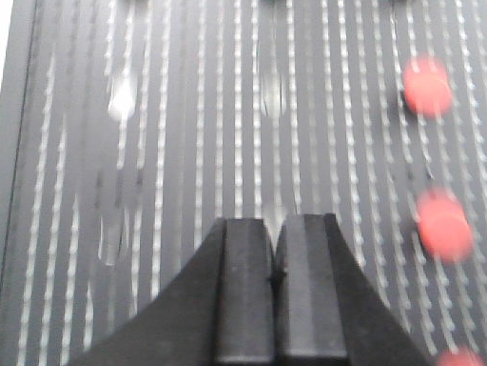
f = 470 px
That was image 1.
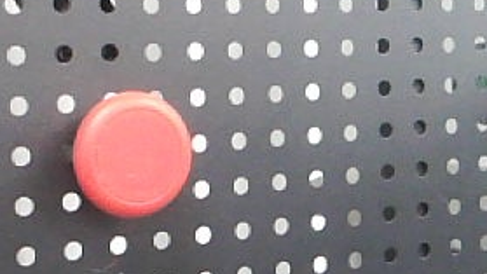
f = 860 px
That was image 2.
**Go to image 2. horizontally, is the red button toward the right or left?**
Left.

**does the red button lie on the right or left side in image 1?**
Right.

